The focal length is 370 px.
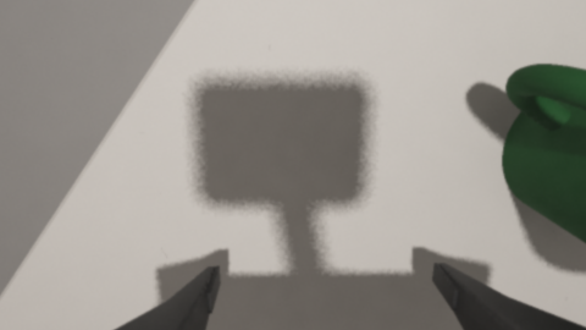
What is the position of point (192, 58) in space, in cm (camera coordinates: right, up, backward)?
(-4.4, 4.7, -16.2)

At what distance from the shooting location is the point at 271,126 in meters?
0.171

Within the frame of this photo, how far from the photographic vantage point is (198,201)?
18.2 centimetres

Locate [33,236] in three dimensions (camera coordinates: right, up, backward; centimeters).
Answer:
(-63.4, -17.5, -87.9)

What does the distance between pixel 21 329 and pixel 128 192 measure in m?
0.111

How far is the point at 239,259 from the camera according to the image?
0.192 m

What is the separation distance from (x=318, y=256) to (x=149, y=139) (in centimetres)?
10.2

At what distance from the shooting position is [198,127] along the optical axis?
0.562 ft

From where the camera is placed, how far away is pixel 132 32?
2.455 feet

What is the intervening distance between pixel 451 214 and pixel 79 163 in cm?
85.4

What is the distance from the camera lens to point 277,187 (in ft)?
0.592

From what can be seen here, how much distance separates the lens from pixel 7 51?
75.5cm

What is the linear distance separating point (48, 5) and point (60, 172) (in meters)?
0.354

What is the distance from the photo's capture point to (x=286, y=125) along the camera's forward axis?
171 millimetres

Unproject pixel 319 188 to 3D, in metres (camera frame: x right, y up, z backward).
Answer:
(0.013, -0.012, -0.181)

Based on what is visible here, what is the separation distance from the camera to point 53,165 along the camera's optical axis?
0.828m
